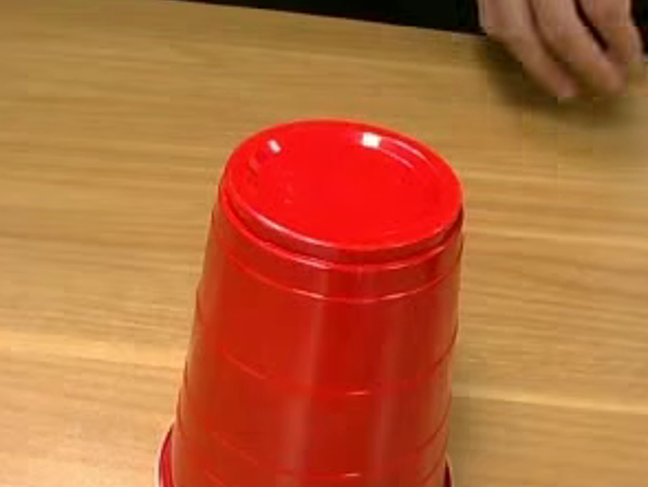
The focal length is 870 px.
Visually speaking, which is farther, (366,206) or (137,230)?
(137,230)

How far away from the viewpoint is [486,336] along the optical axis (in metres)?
0.349

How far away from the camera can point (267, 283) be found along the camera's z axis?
8.02 inches

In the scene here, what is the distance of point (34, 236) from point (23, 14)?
0.825 ft

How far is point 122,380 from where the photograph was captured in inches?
12.19

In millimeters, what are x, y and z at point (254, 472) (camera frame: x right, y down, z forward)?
(-18, 60, 230)

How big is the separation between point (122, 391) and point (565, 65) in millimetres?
306

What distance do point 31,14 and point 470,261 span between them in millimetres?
350

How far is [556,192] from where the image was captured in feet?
1.459

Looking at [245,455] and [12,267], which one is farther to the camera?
[12,267]

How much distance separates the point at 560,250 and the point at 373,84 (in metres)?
0.177

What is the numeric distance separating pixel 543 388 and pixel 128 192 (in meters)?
0.206

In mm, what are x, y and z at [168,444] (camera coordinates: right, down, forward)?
(-51, 66, 286)

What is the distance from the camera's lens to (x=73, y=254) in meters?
0.364

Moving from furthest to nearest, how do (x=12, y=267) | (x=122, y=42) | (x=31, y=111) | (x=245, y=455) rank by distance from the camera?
(x=122, y=42) → (x=31, y=111) → (x=12, y=267) → (x=245, y=455)

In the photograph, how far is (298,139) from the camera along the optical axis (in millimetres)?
228

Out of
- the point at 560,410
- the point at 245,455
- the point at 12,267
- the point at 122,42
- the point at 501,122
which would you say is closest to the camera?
the point at 245,455

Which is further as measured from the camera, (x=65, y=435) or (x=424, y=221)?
(x=65, y=435)

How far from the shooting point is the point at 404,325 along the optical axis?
0.210m

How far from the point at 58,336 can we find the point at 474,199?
21.2 centimetres

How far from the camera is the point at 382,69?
0.546 meters

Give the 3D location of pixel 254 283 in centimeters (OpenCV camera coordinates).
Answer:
(-1.6, 0.9, 20.6)

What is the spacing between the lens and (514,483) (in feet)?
0.952
